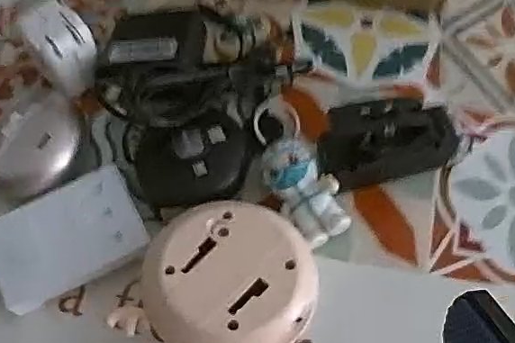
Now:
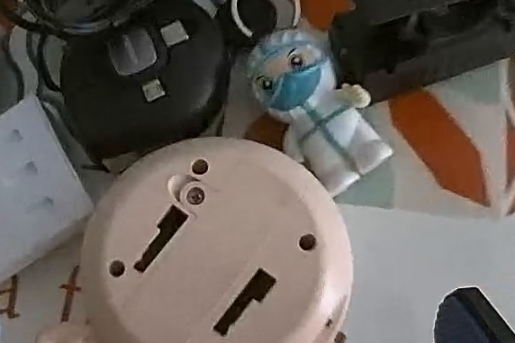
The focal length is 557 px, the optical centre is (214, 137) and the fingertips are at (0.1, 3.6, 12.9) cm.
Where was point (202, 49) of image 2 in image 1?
[232, 147]
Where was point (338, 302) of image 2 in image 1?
[307, 305]
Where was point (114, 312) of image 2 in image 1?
[164, 296]
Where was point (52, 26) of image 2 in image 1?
[140, 119]
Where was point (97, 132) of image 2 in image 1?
[157, 193]
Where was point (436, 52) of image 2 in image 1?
[385, 160]
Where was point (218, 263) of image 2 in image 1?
[234, 271]
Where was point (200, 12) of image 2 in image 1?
[232, 122]
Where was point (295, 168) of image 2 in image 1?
[288, 224]
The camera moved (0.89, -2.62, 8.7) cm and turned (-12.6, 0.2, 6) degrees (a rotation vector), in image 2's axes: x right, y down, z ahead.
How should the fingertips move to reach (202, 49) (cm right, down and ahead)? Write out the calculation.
Match in image 1: (232, 147)
Lens distortion: small
Without the rotation = (232, 147) rotated by (12.6, -0.2, -6) degrees = (225, 21)
Shift in y = 21 − 49 = -28 px
Pixels from centre = 21 − 137 = -116 px
Depth = (focal length × move down − pixels from centre × move ahead) ÷ shift = (557 × (-2.62) − (-116) × 8.7) ÷ (-28) = (-1459.34 − (-1009.2)) ÷ (-28) = -450.14 ÷ (-28) = 16.1 cm
Right of the camera = (x − centre x) × depth ÷ focal length = (202 − 214) × 16.1 ÷ 557 = -0.3 cm
Down from the camera = (y − centre y) × depth ÷ focal length = (49 − 137) × 16.1 ÷ 557 = -2.5 cm
Offset = (right, down, depth) − fingertips = (-0.3, -2.5, 16.1) − (0.1, 3.6, 12.9) = (-0.4, -6.1, 3.2) cm
Between the fingers? no
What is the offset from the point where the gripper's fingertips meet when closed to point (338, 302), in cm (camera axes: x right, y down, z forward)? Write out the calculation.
Match in image 1: (307, 305)
Lens distortion: small
Without the rotation = (307, 305) rotated by (12.6, -0.2, -6) degrees = (312, 168)
Shift in y = 168 − 302 = -134 px
Pixels from centre = 168 − 137 = 31 px
Depth = (focal length × move down − pixels from centre × move ahead) ÷ shift = (557 × (-2.62) − 31 × 8.7) ÷ (-134) = (-1459.34 − 269.7) ÷ (-134) = -1729.04 ÷ (-134) = 12.9 cm
Right of the camera ≈ 3.0 cm
Down from the camera ≈ 4.0 cm
Offset = (right, down, depth) − fingertips = (3.0, 4.0, 12.9) − (0.1, 3.6, 12.9) = (2.9, 0.4, 0.0) cm
Between the fingers? maybe
